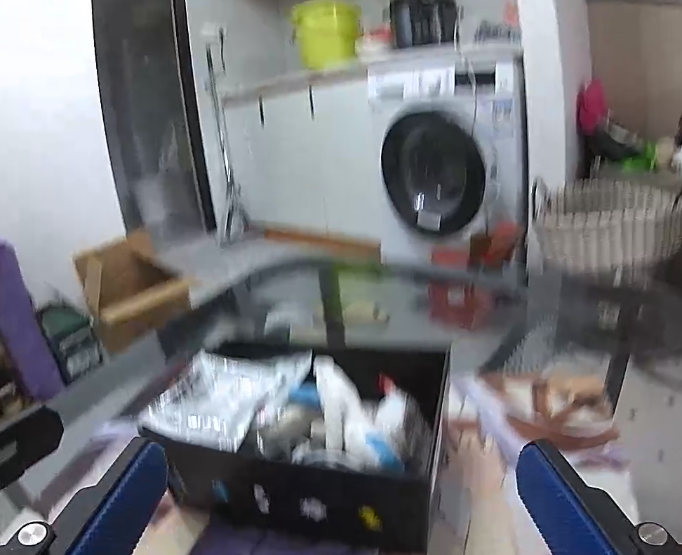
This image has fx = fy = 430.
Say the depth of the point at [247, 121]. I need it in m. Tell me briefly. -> Somewhere near 2.29 metres.
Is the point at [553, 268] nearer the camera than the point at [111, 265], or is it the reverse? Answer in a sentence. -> It's the point at [553, 268].
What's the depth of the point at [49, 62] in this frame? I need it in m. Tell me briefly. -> About 1.16 metres from the camera.
